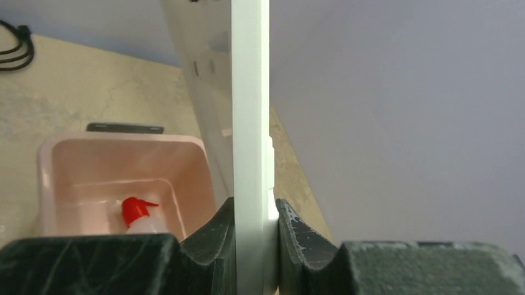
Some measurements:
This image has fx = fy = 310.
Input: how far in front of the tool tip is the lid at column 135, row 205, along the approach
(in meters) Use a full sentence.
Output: In the pointing direction, the distance still to close between the jaws and the lid at column 135, row 205 is 0.177 m.
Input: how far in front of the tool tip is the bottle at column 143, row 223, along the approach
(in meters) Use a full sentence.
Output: In the pointing direction, the distance still to close between the jaws and the bottle at column 143, row 223 is 0.153 m.
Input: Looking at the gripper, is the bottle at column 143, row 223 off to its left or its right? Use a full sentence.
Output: To line up with the bottle at column 143, row 223, the gripper must shift left.
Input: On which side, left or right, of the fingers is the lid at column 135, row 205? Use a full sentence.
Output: The lid at column 135, row 205 lies to the gripper's left.
